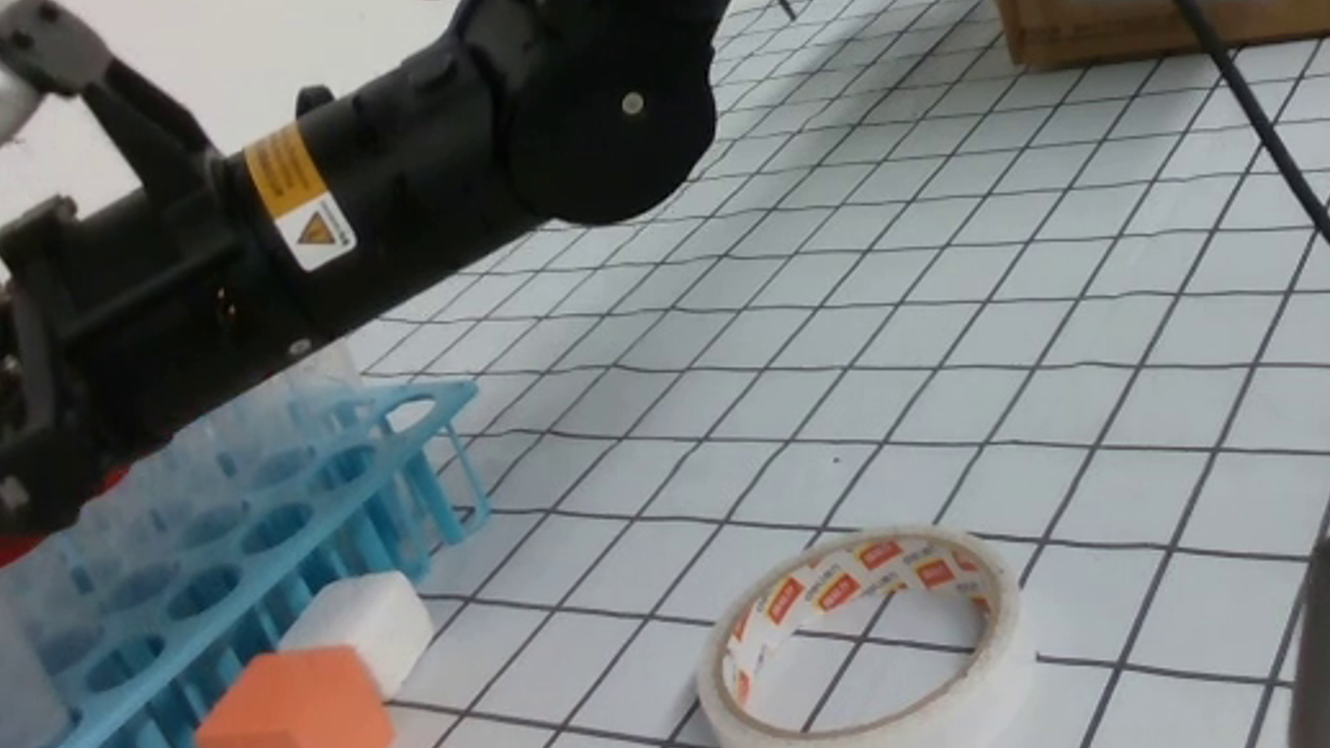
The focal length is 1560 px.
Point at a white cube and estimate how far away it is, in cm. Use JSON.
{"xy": [369, 628], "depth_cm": 49.6}
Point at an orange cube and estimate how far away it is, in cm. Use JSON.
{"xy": [294, 739], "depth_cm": 44.4}
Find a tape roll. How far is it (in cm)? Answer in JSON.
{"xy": [868, 659], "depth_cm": 45.1}
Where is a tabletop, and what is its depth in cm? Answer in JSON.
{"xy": [1025, 314], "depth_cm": 60.7}
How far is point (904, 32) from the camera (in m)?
1.002
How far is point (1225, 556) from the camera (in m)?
0.443
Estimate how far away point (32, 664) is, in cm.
47.3
